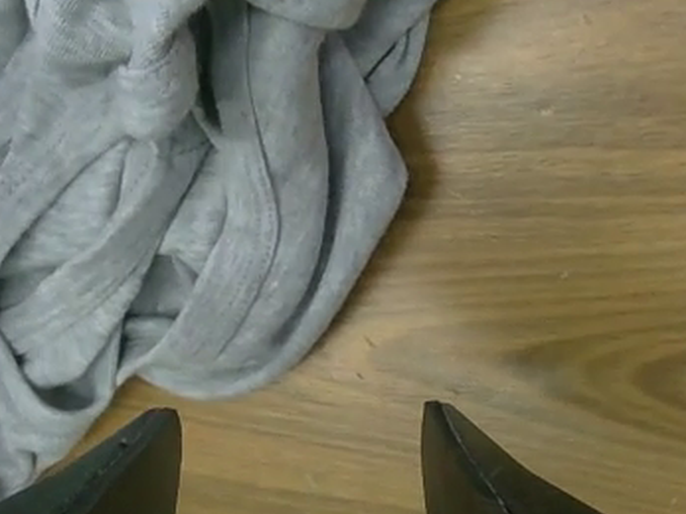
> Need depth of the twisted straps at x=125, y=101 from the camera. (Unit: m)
0.150 m
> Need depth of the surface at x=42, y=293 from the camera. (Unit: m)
0.216 m
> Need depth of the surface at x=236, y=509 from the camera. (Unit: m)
0.234 m
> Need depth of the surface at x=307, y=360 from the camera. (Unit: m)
0.213 m
